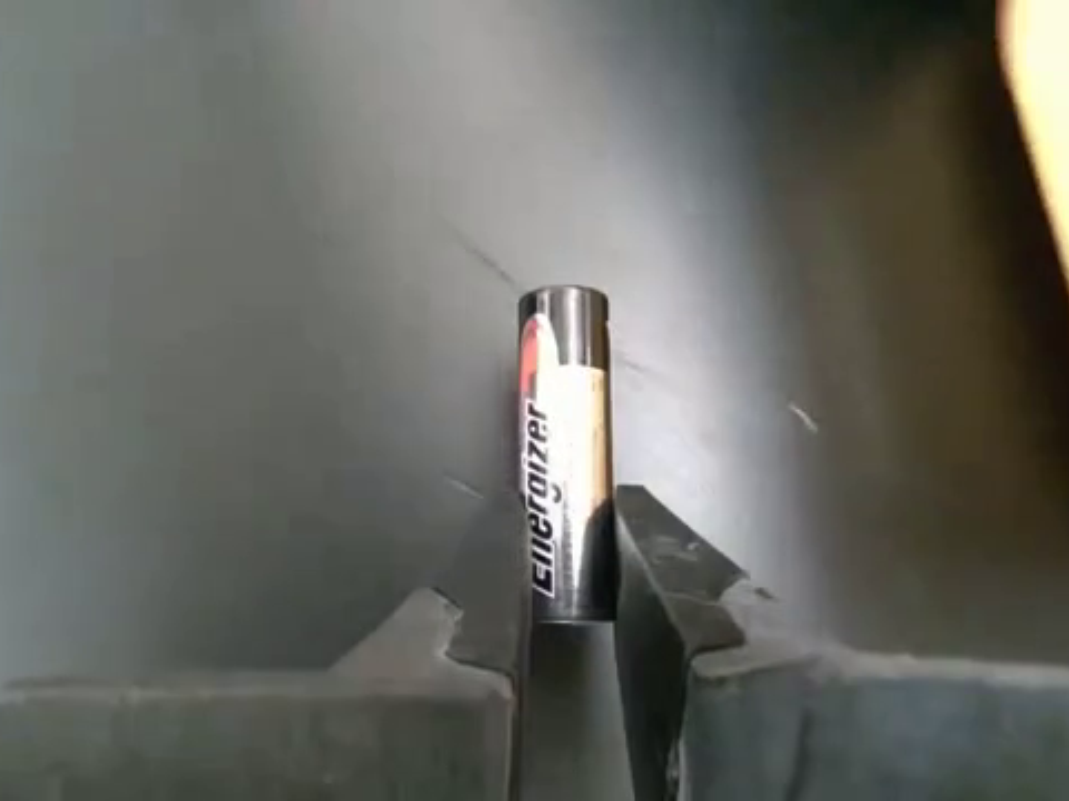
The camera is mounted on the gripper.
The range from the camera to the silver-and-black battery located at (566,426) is 10.8 centimeters.
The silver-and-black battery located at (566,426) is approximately 1.4 centimeters in width.
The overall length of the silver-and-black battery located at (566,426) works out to 5.0 centimeters.
